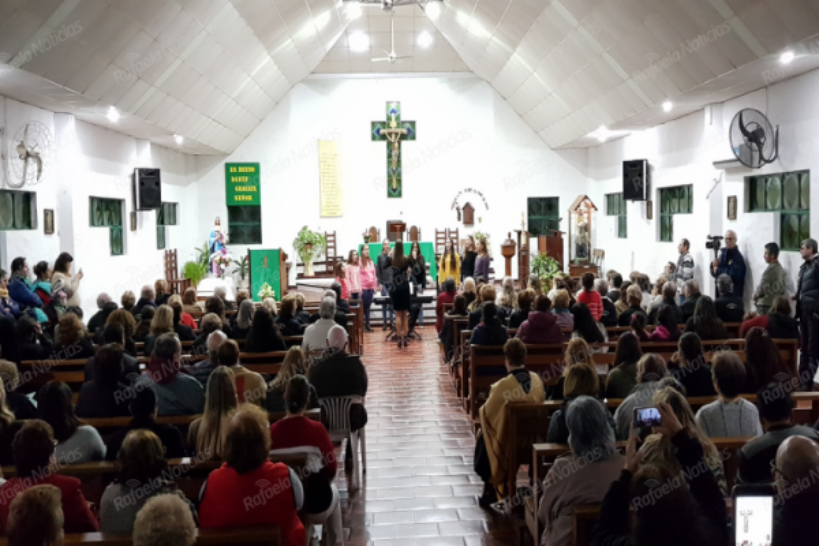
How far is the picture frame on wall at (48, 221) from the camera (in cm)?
1089.1
